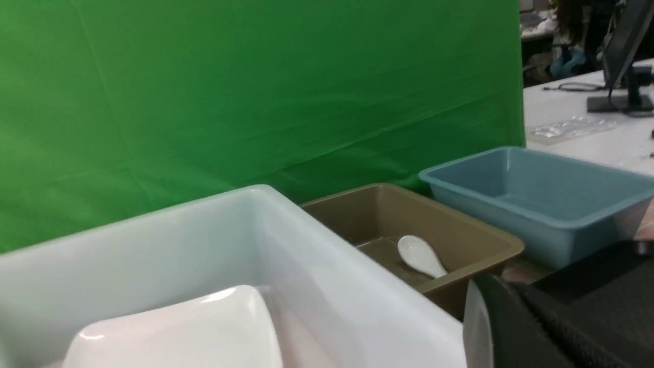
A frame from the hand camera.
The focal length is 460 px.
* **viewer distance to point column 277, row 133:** 0.66 meters
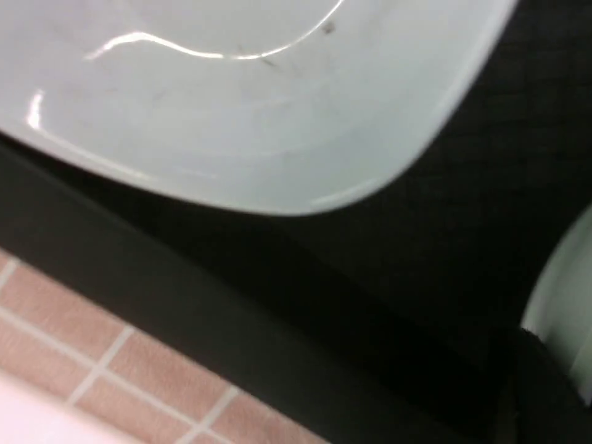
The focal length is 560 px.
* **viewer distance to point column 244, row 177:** 0.14 meters
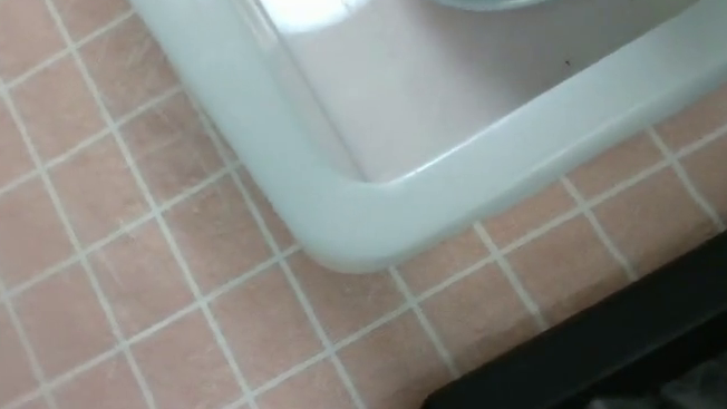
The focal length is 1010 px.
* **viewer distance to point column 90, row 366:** 0.43 meters
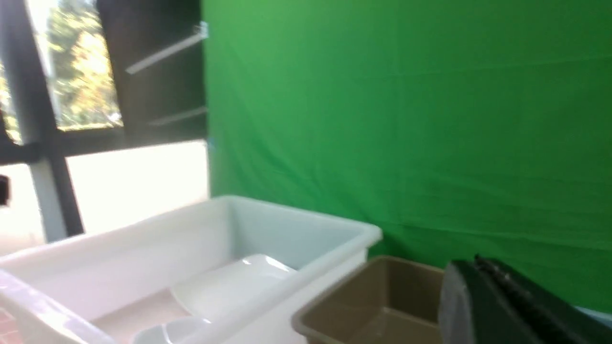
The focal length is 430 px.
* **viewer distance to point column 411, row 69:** 0.70 meters
